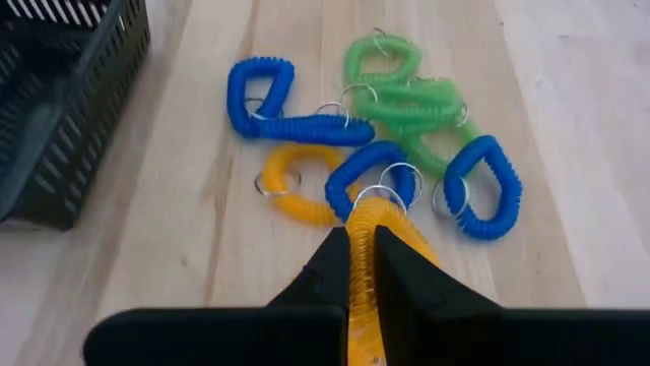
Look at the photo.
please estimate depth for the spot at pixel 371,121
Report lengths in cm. Its depth is about 19.7 centimetres.
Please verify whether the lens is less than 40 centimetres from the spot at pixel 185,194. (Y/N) Y
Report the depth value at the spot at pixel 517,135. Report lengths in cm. 21.1 centimetres or so.
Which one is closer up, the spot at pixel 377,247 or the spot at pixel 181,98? It looks like the spot at pixel 377,247 is nearer.
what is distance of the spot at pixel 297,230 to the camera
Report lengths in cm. The camera is 17.1 centimetres from the spot at pixel 297,230.
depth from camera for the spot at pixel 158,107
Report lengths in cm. It's roughly 19.4 centimetres from the lens.
